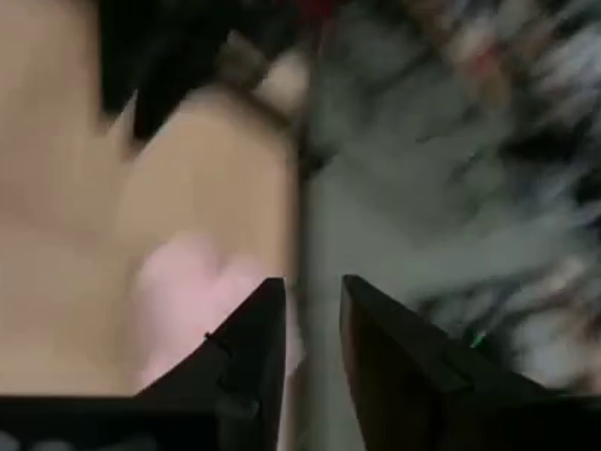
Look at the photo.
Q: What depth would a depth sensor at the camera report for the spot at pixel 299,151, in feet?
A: approx. 2.9 feet
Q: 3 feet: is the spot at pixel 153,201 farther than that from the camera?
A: no
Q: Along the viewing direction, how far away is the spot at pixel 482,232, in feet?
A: approx. 10.6 feet
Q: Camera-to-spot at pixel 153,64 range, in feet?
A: approx. 1.0 feet
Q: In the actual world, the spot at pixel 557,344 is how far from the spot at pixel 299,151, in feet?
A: approx. 7.5 feet
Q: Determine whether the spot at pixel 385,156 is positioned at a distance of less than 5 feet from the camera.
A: no
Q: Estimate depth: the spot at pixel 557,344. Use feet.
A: approx. 8.4 feet
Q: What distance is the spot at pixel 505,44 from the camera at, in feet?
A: approx. 10.3 feet
